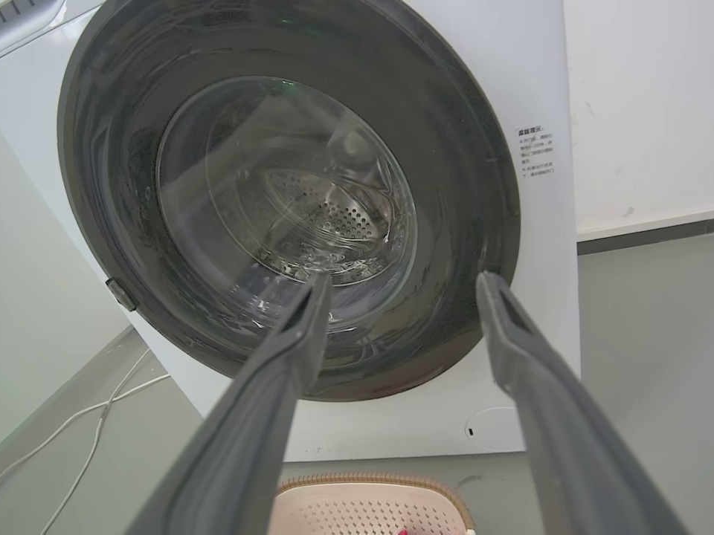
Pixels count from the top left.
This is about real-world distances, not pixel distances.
Input: How far is point (81,508) away from point (104,387)?
Output: 18.4 inches
Input: Tell me how far it is between point (16,507) and point (175,38).
Output: 43.8 inches
Input: Out of point (33,322) and point (81,508), which one is the farther away?
Output: Point (33,322)
